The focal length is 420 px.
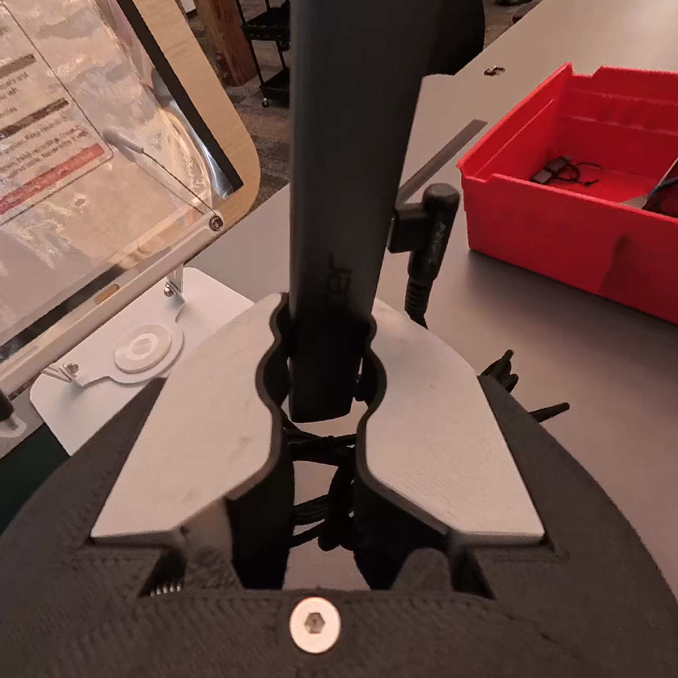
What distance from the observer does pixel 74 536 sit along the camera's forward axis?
63 millimetres

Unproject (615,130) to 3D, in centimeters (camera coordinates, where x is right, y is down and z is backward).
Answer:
(29.5, -22.4, -45.7)

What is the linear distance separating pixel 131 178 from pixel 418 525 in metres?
0.32

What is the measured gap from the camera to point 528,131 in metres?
0.45

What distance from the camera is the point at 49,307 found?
28.1 centimetres

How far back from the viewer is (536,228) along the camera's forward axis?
1.228 feet

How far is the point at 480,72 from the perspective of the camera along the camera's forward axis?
30.34 inches

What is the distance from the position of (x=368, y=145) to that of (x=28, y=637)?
88 millimetres

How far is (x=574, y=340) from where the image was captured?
36.9 centimetres

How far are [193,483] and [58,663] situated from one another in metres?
0.03

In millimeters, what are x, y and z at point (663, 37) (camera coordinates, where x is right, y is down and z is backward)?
(537, -503, -710)

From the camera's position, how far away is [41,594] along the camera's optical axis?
5.6 centimetres

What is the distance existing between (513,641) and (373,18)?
0.277 ft

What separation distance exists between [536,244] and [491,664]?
1.301 ft

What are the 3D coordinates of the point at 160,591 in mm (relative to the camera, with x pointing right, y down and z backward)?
(-26, 36, -60)

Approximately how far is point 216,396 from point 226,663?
0.162 feet

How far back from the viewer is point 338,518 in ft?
0.54

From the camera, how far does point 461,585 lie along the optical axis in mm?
66
